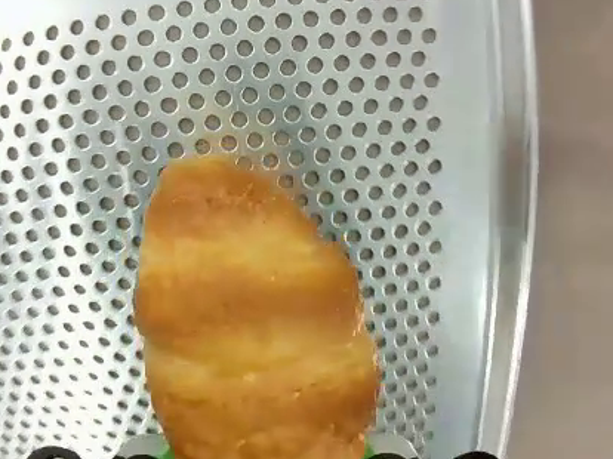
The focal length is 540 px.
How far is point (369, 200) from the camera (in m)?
0.169
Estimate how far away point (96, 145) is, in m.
0.157
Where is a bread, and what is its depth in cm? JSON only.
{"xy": [261, 351], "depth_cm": 9.1}
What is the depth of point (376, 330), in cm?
18.6
